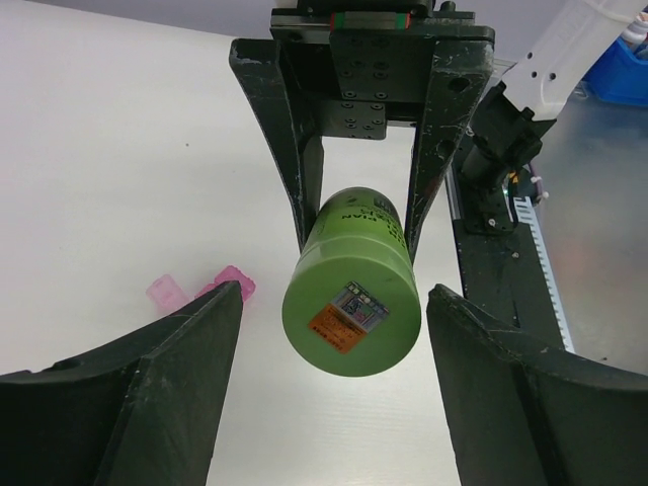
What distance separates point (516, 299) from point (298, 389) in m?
0.293

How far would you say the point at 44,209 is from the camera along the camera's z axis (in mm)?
451

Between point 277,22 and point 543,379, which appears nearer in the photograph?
point 543,379

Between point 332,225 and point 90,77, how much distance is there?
22.68 inches

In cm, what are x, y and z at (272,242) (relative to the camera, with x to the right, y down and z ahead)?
(-6.8, -0.1, 48.0)

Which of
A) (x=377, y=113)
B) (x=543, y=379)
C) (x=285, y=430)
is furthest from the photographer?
(x=285, y=430)

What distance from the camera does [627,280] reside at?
0.540 metres

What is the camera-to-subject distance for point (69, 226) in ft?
1.463

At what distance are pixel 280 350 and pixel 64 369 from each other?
357 mm

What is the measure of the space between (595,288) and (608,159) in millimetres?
275

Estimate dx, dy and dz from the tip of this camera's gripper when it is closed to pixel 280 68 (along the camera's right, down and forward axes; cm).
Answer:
(-2.0, -8.9, 0.8)

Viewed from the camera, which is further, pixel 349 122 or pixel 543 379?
pixel 349 122

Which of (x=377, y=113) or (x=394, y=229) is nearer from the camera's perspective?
(x=394, y=229)

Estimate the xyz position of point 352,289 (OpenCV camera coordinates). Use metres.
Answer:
(0.008, 0.015, 0.134)

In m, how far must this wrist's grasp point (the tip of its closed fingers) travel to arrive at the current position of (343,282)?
0.017

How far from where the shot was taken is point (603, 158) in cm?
66.8

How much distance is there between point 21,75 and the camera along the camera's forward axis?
0.546 meters

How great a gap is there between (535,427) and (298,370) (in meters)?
0.363

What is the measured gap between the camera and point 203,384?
109 mm

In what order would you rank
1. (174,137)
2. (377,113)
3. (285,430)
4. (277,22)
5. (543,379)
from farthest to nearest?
(174,137)
(285,430)
(377,113)
(277,22)
(543,379)

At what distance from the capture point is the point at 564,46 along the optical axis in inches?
15.58

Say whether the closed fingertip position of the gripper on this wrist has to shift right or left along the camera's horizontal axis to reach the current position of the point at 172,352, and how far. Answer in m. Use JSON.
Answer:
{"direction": "left", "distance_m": 0.036}

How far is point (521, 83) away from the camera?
0.439m

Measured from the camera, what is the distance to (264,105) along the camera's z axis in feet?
0.566

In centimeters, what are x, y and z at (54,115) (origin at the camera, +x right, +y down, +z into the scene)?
(-36.6, -17.0, 52.0)

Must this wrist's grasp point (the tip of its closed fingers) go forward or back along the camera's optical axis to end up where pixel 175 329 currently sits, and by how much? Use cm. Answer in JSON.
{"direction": "back", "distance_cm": 5.2}

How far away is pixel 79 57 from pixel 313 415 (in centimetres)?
60.3
